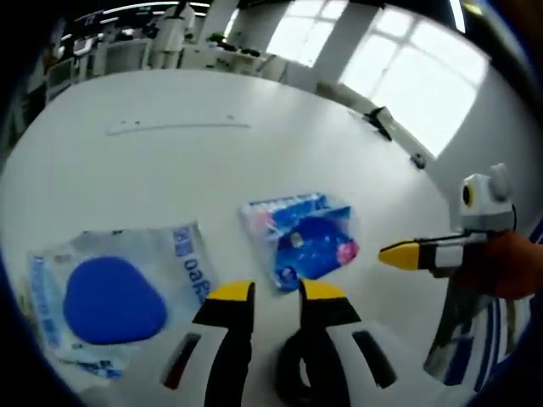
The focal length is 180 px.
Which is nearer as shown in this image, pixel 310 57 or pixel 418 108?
pixel 418 108

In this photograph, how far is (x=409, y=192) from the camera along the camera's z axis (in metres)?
0.524

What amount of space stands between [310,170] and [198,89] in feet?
1.362

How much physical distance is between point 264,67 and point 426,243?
9.611ft

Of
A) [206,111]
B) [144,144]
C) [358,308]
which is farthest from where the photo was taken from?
[206,111]

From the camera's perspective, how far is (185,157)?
0.225 meters

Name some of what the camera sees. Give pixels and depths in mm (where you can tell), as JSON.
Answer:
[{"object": "white worktop", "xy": [170, 161], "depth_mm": 209}, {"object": "small blue sachet pack", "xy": [300, 242], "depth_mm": 196}, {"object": "coiled black cable", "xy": [293, 381]}]

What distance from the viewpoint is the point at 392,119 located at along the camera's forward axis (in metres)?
1.214

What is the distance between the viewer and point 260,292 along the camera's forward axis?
15.1cm

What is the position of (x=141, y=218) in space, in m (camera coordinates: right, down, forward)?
(-0.139, 0.016, 0.146)

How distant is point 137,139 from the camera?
0.210 m

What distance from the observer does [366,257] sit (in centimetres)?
23.0

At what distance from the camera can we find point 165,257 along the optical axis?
125 millimetres

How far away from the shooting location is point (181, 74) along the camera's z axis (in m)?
0.505

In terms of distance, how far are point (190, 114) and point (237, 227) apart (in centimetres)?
27.9

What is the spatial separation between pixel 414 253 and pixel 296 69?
1.506 meters

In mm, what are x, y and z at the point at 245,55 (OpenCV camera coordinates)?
(-546, -2556, 2309)

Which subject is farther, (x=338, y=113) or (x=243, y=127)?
(x=338, y=113)
